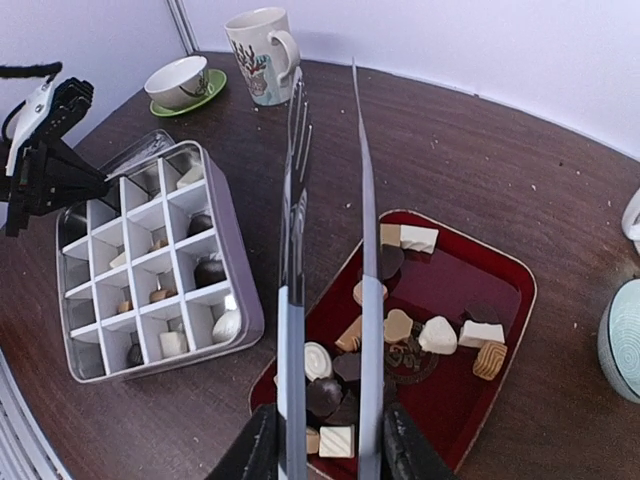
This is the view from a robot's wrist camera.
Along the optical axis, pixel (314, 72) is offset behind pixel (91, 320) by 28.6 centimetres.
The estimated depth of pixel (499, 78) from the camera is 44.6 centimetres.
The distance from the camera to pixel (275, 12) is 42.7 centimetres.
